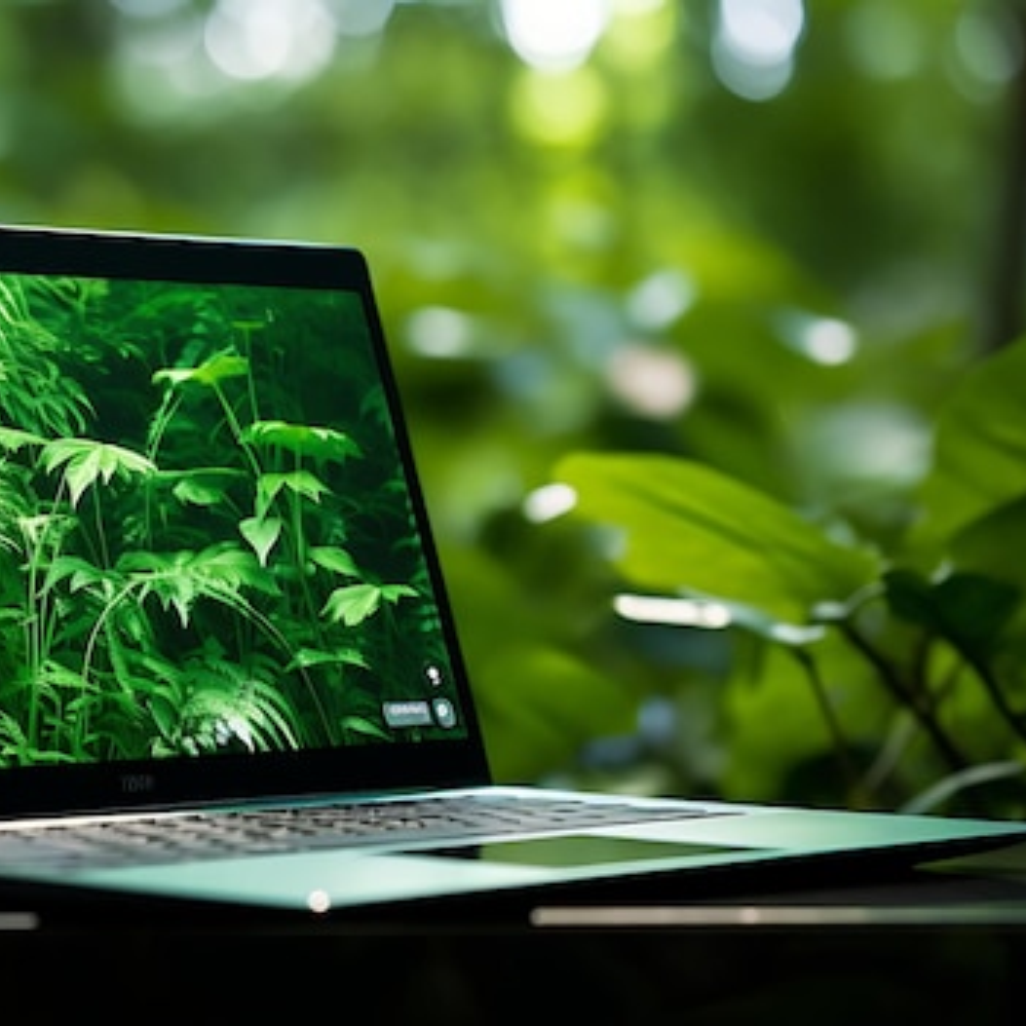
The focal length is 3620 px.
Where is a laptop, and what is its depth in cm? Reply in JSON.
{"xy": [74, 583], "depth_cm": 123.3}
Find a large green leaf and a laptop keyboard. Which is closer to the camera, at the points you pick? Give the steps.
Large green leaf: at (714, 536), depth ≈ 152.2 cm
Laptop keyboard: at (279, 831), depth ≈ 113.7 cm
Compare the depths: 113.7 < 152.2
Closer: laptop keyboard
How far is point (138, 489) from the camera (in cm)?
126.3
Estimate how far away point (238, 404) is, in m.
1.310
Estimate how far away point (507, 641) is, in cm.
179.6
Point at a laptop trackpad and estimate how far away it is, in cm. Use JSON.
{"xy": [571, 852], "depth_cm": 109.7}
